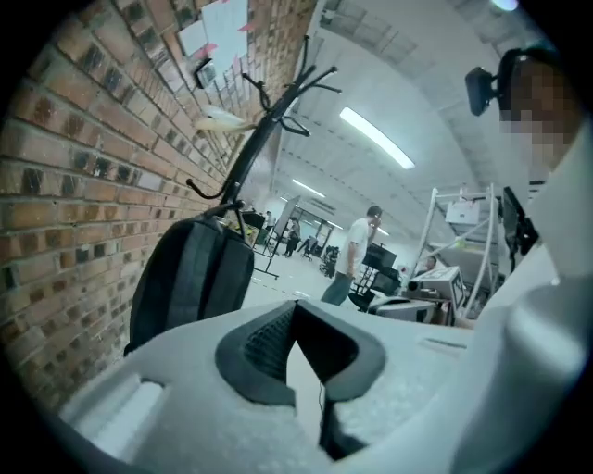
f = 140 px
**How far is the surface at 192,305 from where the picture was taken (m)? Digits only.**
0.247

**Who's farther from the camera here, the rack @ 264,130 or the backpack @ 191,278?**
rack

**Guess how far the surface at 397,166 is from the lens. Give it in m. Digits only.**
2.099

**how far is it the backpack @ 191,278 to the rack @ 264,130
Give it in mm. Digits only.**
457

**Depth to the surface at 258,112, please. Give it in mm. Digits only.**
858

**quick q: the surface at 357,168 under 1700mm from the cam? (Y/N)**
N

